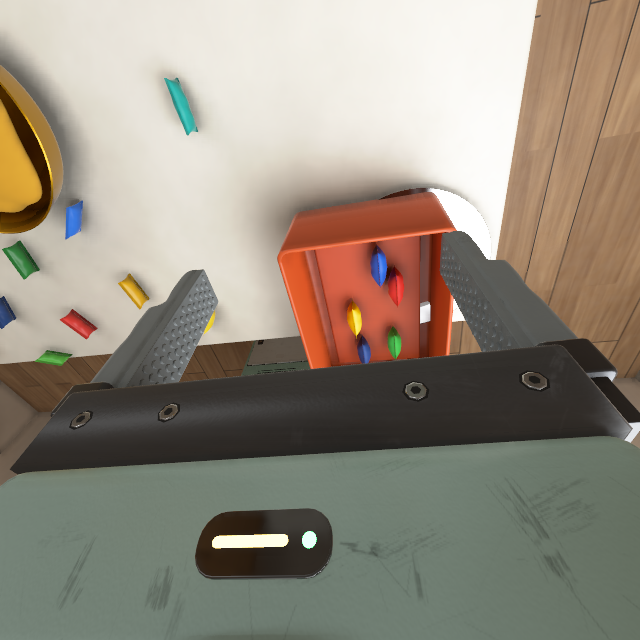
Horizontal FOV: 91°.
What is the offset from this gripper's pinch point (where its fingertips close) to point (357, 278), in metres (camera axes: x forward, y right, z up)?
(0.486, 0.076, 0.060)

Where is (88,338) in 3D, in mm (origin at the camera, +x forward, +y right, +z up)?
(845, -622, -50)

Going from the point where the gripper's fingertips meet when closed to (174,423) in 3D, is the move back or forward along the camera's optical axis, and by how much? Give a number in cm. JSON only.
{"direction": "back", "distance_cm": 8.8}

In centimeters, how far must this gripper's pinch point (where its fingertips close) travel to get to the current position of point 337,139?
45.0

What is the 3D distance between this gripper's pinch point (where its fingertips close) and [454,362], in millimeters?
97

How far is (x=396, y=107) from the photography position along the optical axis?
478mm

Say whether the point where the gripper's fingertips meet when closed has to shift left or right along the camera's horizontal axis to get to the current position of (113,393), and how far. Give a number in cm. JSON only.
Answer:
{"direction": "left", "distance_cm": 4.9}

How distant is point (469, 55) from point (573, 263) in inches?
52.28

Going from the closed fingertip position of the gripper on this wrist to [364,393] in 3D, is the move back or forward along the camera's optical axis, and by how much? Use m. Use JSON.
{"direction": "back", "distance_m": 0.090}

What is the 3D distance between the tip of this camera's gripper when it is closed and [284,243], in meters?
0.351

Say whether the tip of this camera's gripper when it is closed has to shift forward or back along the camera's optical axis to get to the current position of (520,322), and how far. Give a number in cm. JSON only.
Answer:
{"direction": "back", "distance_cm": 6.5}

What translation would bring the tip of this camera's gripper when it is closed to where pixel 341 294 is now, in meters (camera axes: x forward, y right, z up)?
(0.515, 0.045, 0.030)

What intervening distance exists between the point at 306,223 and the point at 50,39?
453 mm

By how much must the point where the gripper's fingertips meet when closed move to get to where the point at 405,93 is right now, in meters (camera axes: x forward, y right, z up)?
(0.316, 0.127, 0.312)

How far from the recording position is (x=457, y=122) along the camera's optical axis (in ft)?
1.588

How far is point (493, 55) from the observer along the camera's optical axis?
0.434 metres

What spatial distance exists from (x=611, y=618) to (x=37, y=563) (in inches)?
2.87

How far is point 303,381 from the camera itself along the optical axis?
6.6 centimetres

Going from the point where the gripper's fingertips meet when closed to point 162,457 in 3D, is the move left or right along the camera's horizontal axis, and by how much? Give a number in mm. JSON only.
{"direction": "left", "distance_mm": 29}

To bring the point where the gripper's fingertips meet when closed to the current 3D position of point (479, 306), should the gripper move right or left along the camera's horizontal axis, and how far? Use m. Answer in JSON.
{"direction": "right", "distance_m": 0.052}
